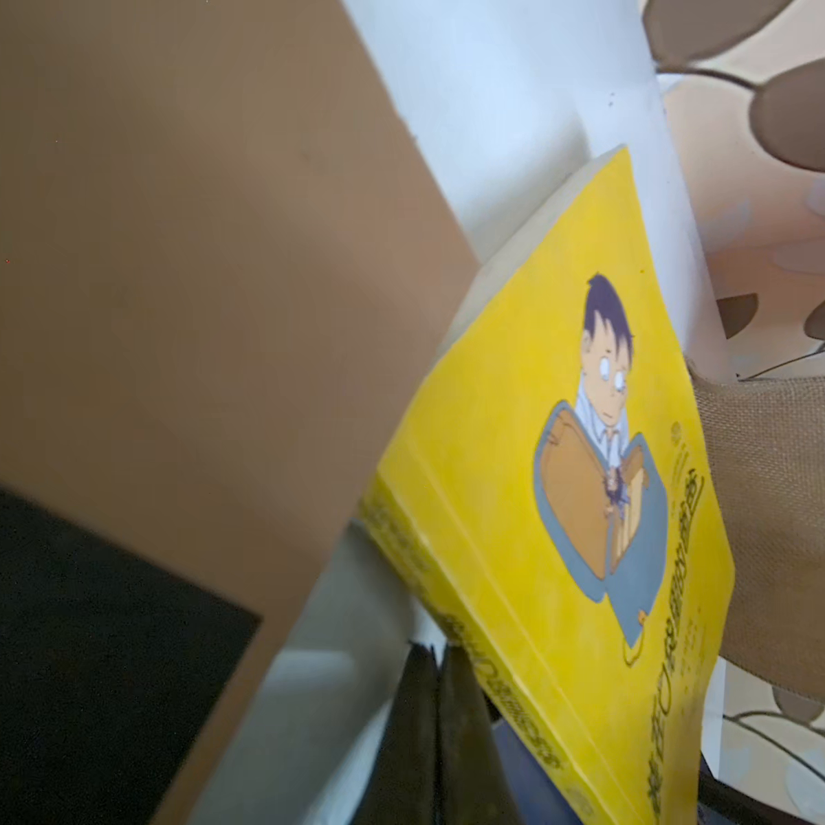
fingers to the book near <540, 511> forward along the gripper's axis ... 2 centimeters
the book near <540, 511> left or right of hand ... right
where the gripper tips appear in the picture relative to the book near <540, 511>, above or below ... below
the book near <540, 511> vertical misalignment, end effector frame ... up: 2 centimeters
